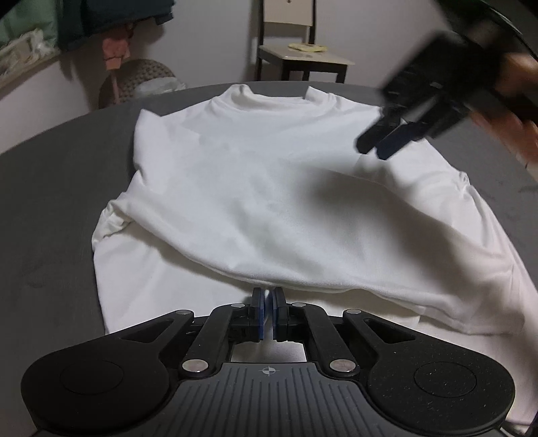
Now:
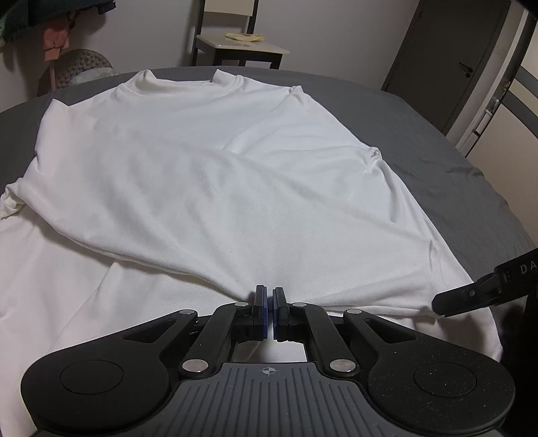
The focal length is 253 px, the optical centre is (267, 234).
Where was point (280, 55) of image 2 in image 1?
[345, 66]
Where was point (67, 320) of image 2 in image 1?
hidden
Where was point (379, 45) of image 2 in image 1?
hidden
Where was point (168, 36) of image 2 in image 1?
[230, 46]
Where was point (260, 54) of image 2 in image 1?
[325, 65]
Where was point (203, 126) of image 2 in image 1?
[315, 148]
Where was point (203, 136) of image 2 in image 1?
[319, 159]
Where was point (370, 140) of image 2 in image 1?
[455, 162]
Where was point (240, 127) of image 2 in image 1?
[349, 150]
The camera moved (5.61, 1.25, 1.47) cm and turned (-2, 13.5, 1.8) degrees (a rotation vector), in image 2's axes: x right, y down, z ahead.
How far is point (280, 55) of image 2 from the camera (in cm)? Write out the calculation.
Same point in image 1: (345, 66)
Lens distortion: too large to triangulate
Depth by eye: about 106.2 cm
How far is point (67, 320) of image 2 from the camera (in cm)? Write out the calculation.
Same point in image 1: hidden, so can't triangulate
Depth by eye: about 10.3 cm
